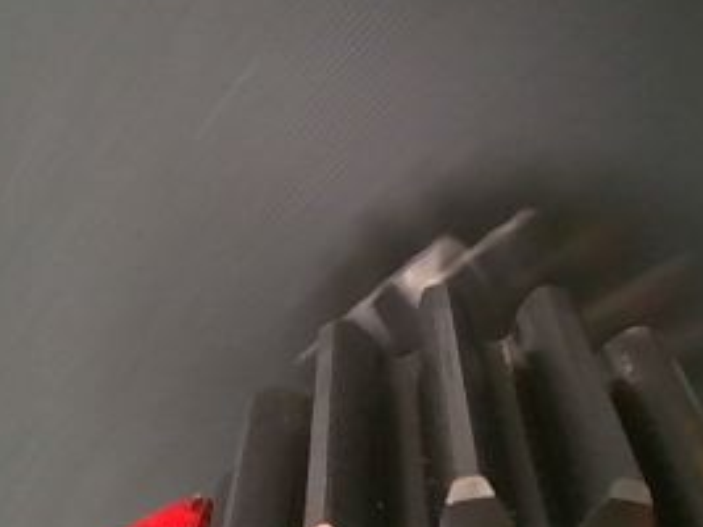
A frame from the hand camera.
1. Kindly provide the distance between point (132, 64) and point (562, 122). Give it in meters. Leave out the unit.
0.051
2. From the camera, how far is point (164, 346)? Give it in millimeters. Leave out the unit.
135
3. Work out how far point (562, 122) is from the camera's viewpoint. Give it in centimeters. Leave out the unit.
12.2
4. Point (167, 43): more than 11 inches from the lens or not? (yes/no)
no
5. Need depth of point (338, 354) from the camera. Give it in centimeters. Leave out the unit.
9.6
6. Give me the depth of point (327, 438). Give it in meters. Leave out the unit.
0.080
